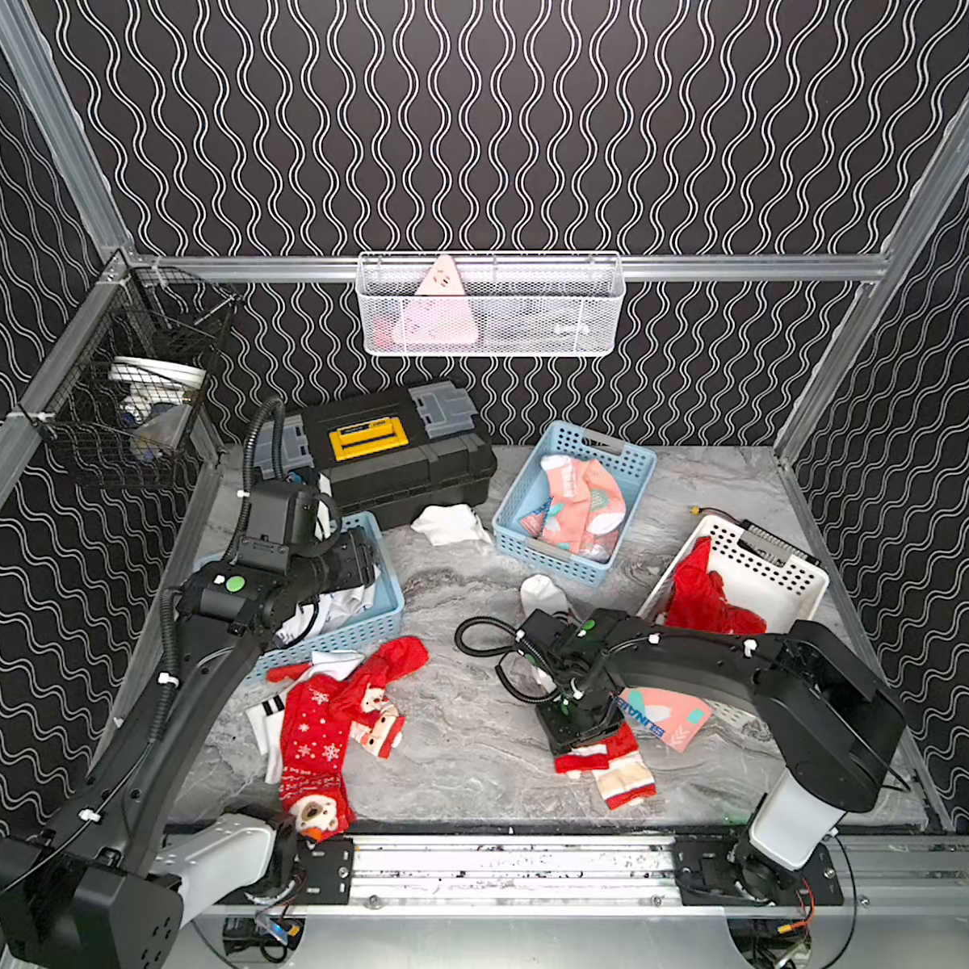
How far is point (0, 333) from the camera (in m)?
0.704
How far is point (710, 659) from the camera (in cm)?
54.0
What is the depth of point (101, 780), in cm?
41.7
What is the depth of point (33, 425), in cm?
70.9
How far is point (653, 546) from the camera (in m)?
1.092
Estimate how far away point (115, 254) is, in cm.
90.2
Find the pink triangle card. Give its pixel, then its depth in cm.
(439, 313), 88.2 cm
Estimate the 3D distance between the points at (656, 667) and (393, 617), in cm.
44.8
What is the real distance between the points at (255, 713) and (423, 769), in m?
0.260
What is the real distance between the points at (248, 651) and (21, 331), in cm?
55.0
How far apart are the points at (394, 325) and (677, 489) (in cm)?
62.8
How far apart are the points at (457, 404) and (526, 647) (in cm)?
48.1
